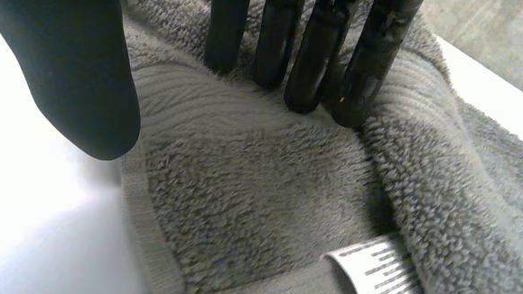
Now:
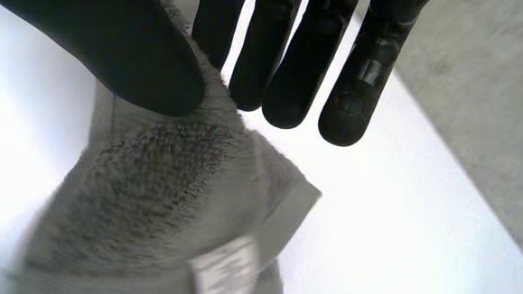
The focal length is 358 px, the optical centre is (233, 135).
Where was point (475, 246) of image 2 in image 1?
out of view
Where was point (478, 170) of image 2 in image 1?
out of view
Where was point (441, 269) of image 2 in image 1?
out of view
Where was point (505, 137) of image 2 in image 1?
out of view
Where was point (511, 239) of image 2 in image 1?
out of view
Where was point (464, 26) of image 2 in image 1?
out of view
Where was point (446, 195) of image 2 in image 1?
out of view
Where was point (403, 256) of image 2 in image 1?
out of view
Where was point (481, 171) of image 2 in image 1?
out of view
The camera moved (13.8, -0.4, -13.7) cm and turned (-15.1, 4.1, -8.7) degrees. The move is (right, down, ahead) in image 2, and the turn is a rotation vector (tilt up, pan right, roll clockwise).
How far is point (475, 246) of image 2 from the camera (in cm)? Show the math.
Match in image 1: out of view, so can't triangulate
Depth: about 58.1 cm
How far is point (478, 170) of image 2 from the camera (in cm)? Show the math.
Match in image 1: out of view, so can't triangulate
Depth: about 65.5 cm
